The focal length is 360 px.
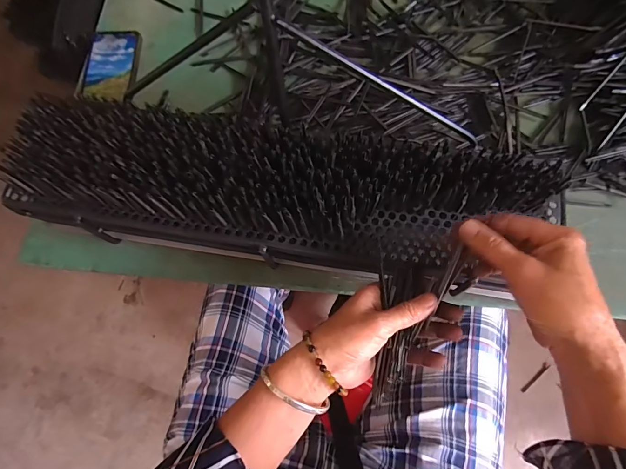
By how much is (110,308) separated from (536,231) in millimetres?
1153

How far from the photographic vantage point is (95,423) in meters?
1.024

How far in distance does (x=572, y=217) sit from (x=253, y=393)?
44.2 centimetres

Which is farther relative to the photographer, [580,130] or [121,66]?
[121,66]

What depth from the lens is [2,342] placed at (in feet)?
3.645

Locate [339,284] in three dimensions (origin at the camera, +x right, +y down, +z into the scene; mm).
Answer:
(34, 64, 450)

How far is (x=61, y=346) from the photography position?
108.5 centimetres

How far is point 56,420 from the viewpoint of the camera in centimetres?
104.1

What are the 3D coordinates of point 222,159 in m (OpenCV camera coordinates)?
(-0.091, -0.076, 0.367)

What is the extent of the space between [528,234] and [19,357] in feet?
4.461

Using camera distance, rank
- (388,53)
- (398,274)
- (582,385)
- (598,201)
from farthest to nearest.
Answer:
(388,53) → (598,201) → (398,274) → (582,385)

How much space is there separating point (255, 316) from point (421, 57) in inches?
17.76

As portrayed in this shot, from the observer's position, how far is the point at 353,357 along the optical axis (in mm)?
286

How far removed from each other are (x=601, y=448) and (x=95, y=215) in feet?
1.670

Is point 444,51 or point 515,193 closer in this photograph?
point 515,193

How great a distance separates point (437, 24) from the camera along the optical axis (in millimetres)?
551

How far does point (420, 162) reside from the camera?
0.350 m

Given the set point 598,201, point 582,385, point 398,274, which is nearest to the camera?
point 582,385

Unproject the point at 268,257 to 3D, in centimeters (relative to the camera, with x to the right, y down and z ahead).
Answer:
(-5.0, 2.7, 40.7)

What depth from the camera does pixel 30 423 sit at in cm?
102.8

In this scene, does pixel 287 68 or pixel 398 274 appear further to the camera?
pixel 287 68

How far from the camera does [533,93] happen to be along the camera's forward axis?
0.503 m

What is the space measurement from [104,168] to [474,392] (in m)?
0.494
